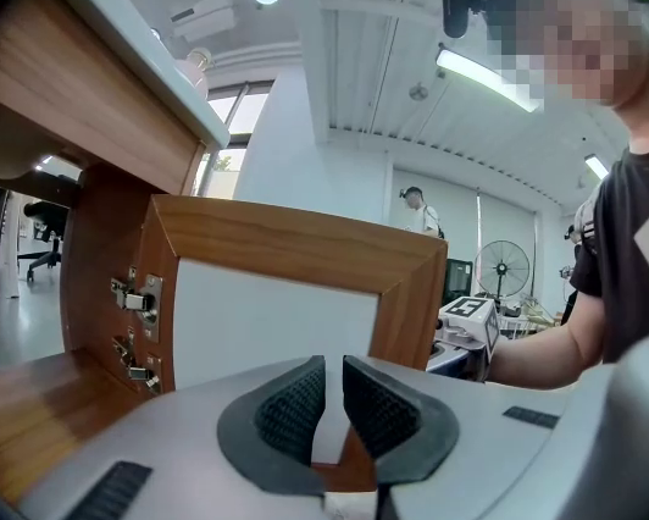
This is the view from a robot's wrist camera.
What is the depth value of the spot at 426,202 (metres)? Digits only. 2.744
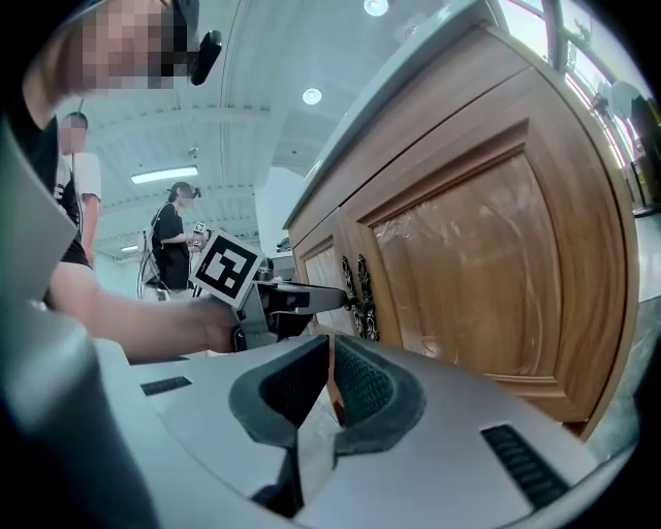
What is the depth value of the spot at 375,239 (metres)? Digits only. 0.199
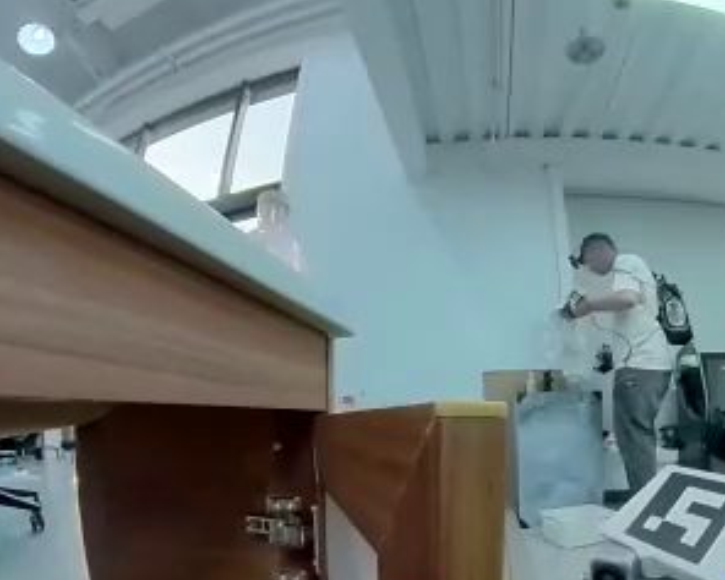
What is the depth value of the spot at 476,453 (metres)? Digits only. 0.084
